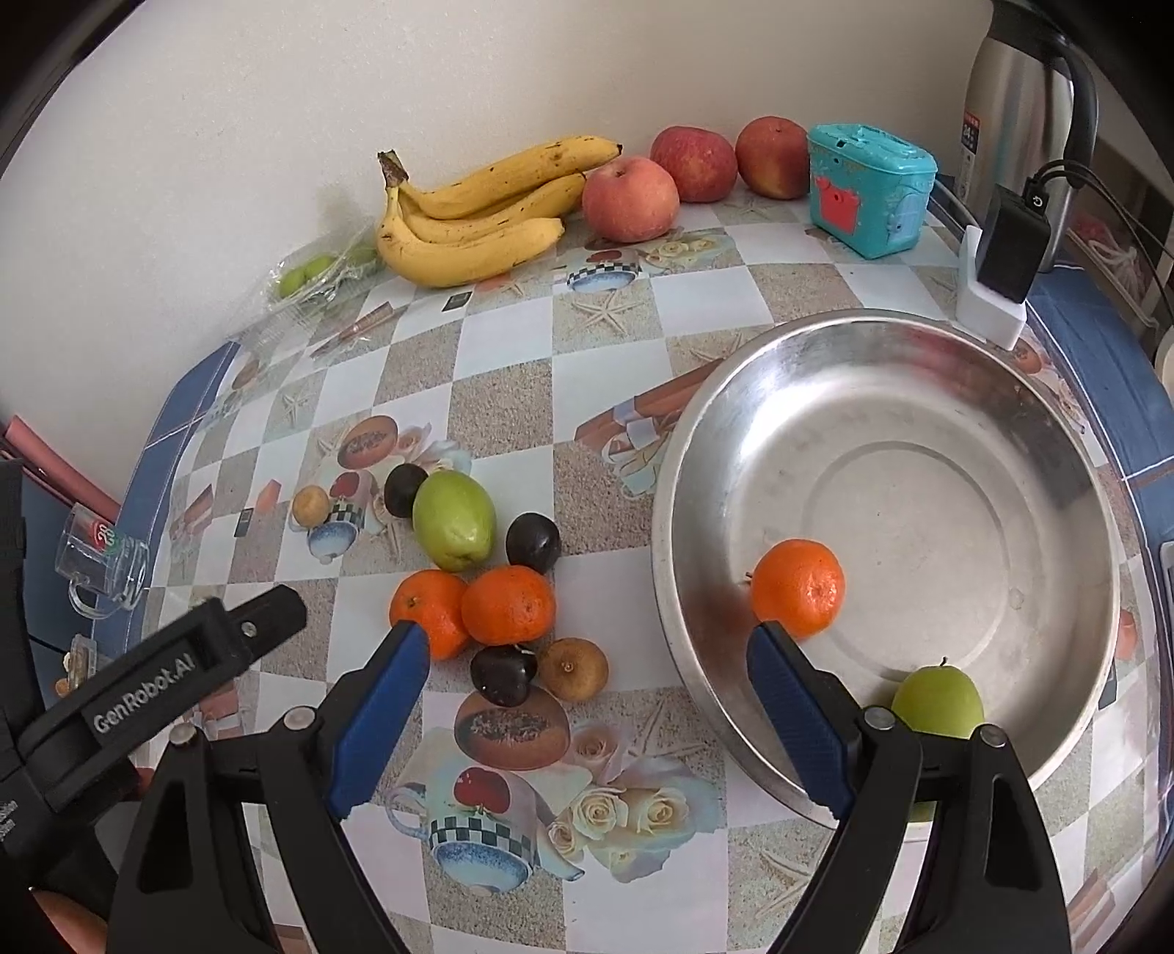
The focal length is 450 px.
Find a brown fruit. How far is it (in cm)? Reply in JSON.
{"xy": [574, 667], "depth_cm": 15.9}
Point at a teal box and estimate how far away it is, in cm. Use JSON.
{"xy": [869, 188], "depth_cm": 19.4}
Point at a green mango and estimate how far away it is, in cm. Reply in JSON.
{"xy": [452, 519], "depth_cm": 18.9}
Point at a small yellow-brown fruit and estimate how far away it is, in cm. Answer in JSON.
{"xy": [310, 504], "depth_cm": 24.0}
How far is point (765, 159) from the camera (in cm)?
26.7
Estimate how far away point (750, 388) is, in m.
0.19
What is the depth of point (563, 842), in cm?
14.6
